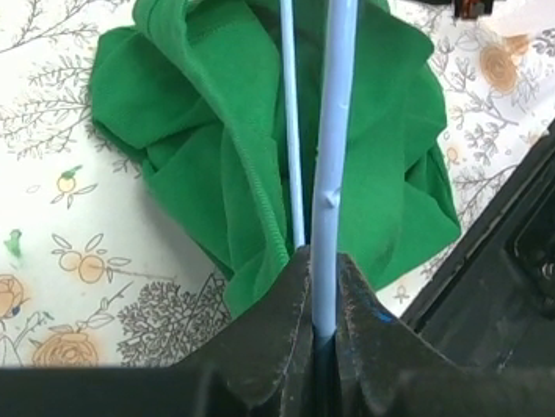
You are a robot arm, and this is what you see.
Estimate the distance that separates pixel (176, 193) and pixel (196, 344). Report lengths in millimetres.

It comes to 76 millimeters.

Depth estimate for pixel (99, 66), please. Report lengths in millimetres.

I'd say 306 millimeters.

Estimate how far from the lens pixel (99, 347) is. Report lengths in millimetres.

About 291 millimeters.

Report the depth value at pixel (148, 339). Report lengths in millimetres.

302 millimeters.

